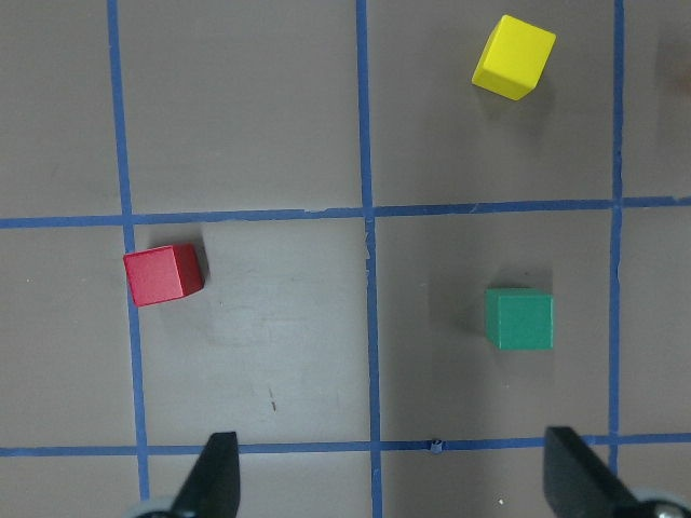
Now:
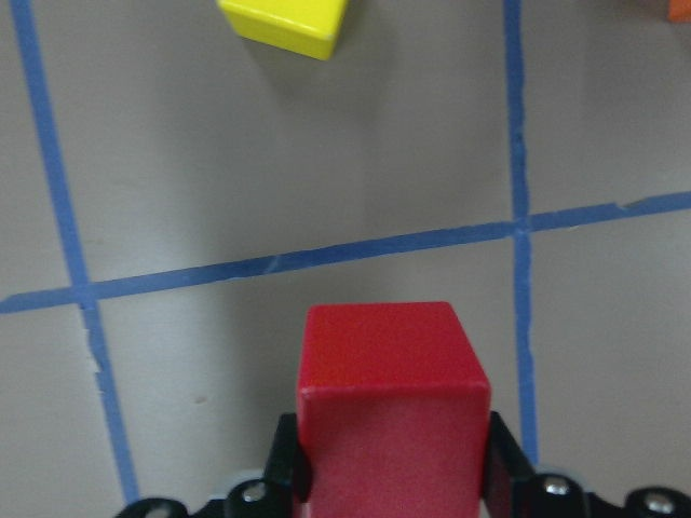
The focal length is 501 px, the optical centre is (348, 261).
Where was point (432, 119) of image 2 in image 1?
[572, 138]
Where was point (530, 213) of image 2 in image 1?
[623, 196]
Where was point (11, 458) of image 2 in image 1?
[306, 304]
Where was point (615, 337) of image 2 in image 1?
[669, 276]
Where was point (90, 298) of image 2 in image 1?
[371, 215]
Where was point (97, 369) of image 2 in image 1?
[368, 257]
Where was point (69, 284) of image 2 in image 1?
[361, 206]
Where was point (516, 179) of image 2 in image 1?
[616, 176]
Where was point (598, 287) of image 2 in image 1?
[660, 244]
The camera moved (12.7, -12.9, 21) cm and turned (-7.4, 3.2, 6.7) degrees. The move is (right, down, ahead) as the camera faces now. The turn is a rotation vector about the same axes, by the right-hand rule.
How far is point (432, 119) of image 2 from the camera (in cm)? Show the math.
Same point in image 1: (572, 138)
Lens distortion: small
Corrected for the turn = (572, 138) rotated by (7.4, -3.2, -6.7) degrees = (528, 46)
Parallax in x = 528 - 432 = 96 px
Pixels from centre = 528 - 348 = 180 px
Depth = (focal length * move right - pixels from centre * move ahead) / parallax = (501 * 12.7 - 180 * 21) / 96 = (6362.7 - 3780) / 96 = 2582.7 / 96 = 26.9 cm
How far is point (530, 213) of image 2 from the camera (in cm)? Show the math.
Same point in image 1: (623, 196)
Lens distortion: small
Corrected for the turn = (623, 196) rotated by (7.4, -3.2, -6.7) degrees = (582, 101)
Parallax in y = 101 - 213 = -112 px
Pixels from centre = 101 - 261 = -160 px
Depth = (focal length * move down - pixels from centre * move ahead) / parallax = (501 * (-12.9) - (-160) * 21) / (-112) = (-6462.9 - (-3360)) / (-112) = -3102.9 / (-112) = 27.7 cm
